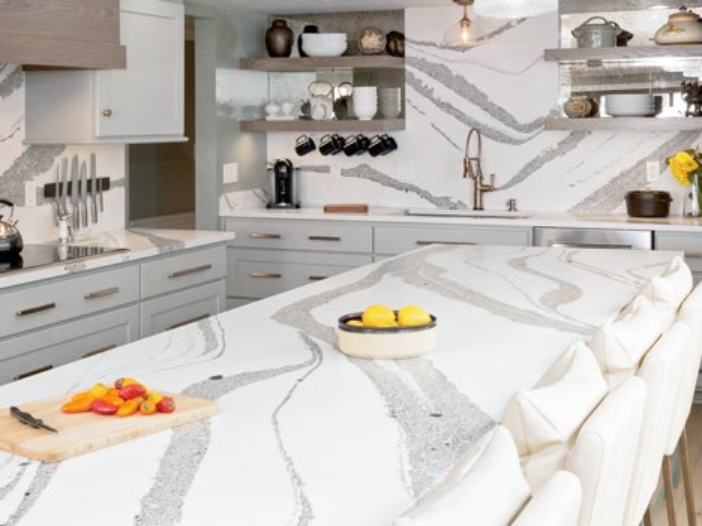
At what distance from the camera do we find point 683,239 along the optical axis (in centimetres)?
601

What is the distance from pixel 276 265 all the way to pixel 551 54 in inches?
76.1

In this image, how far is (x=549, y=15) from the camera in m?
6.94

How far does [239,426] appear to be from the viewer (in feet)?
7.13

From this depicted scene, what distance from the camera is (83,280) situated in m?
4.82

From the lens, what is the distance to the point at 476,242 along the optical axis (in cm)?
656

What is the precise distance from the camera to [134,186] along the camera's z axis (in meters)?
6.21

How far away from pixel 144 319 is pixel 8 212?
2.48 ft

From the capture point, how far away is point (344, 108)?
7265 mm

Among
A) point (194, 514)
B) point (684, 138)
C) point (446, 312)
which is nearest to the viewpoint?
point (194, 514)

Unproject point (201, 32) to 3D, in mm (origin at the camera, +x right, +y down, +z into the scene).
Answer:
(-858, -1325, 6877)

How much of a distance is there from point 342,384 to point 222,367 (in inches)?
12.6

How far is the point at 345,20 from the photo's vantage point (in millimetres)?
7394

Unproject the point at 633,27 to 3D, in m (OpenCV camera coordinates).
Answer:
(1.57, -1.31, 6.69)

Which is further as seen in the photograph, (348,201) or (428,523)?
(348,201)

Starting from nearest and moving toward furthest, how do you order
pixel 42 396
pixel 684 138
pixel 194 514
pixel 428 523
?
1. pixel 428 523
2. pixel 194 514
3. pixel 42 396
4. pixel 684 138

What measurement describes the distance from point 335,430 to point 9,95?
3.54 m

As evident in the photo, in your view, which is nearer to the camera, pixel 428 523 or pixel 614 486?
pixel 428 523

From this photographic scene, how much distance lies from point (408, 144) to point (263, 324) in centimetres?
409

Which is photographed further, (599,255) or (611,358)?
(599,255)

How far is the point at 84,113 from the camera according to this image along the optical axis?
5212 millimetres

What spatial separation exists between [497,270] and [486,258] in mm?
359

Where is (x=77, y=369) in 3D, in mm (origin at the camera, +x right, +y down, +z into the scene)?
(-617, 240, 2687)
